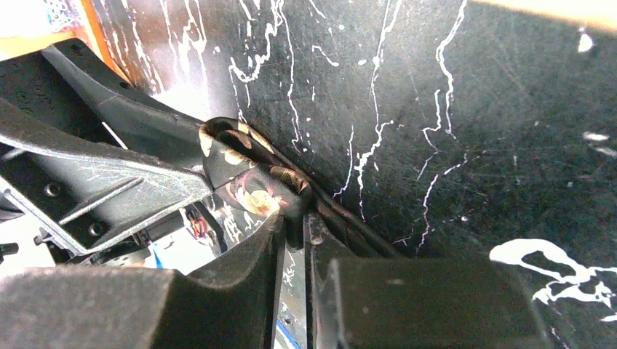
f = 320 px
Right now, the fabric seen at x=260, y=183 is 2.1 centimeters from the gripper tips.
